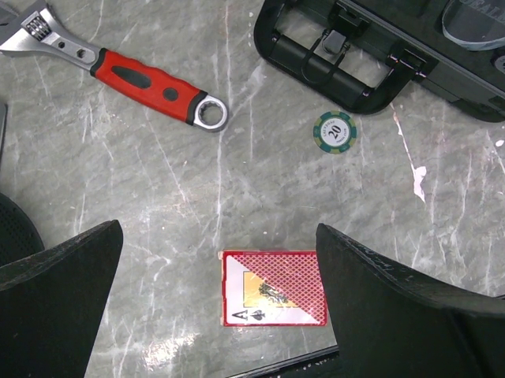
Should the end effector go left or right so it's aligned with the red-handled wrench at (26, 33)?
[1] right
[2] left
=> [2]
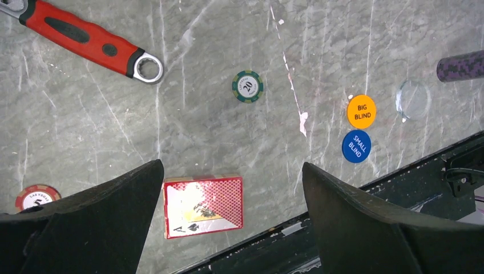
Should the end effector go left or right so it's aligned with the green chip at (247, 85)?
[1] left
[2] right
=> [2]
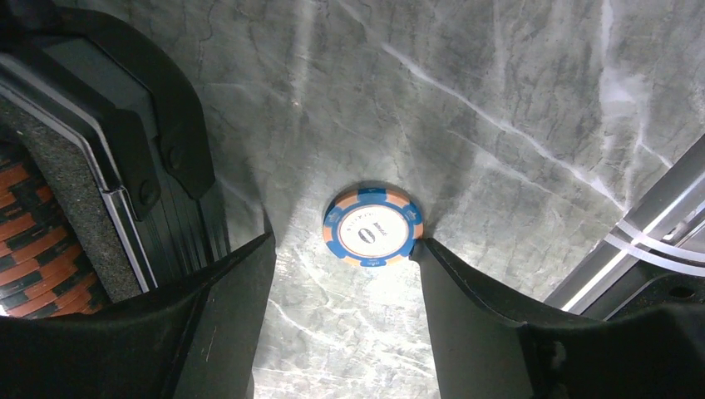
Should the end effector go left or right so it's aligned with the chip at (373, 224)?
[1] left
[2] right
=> [2]
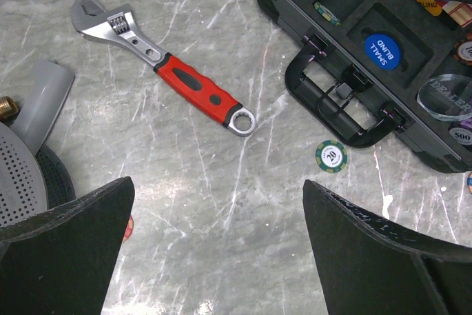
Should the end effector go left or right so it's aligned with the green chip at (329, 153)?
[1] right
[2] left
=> [1]
